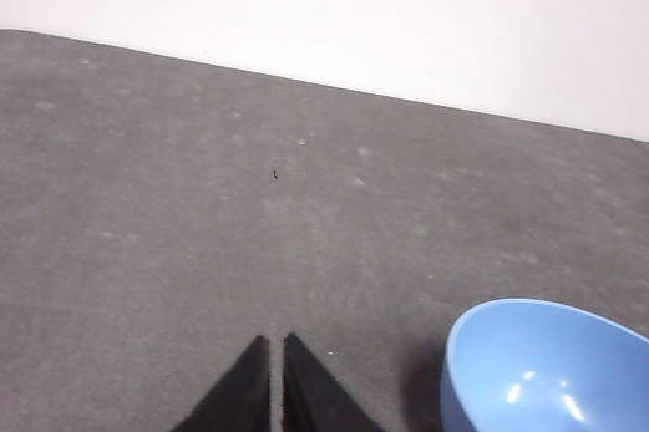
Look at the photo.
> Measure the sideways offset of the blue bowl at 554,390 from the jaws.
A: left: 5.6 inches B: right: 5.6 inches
B: right: 5.6 inches
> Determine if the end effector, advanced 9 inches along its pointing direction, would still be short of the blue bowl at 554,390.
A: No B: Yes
A: No
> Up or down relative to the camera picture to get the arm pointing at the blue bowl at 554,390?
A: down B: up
A: down
